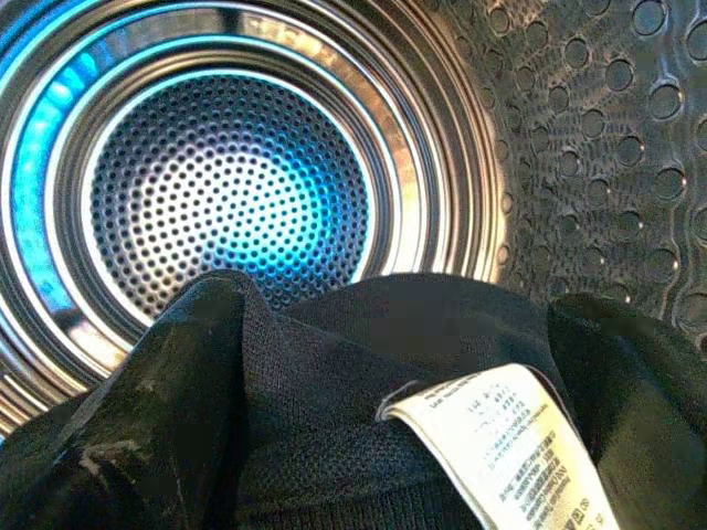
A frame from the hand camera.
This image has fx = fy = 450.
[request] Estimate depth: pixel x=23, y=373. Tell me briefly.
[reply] 399 millimeters, roughly.
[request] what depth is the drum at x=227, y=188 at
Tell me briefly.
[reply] I'd estimate 505 millimeters.
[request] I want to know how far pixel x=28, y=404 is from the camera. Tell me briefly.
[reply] Approximately 395 millimeters.
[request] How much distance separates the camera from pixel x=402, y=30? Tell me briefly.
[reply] It's roughly 463 millimeters from the lens.
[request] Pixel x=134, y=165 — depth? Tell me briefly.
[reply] 464 millimeters or so.
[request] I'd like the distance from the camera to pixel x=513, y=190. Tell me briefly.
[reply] The camera is 496 millimeters from pixel x=513, y=190.
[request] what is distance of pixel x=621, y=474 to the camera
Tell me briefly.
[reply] Its depth is about 72 millimeters.
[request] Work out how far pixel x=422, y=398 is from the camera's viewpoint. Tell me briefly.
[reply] 72 millimeters, roughly.
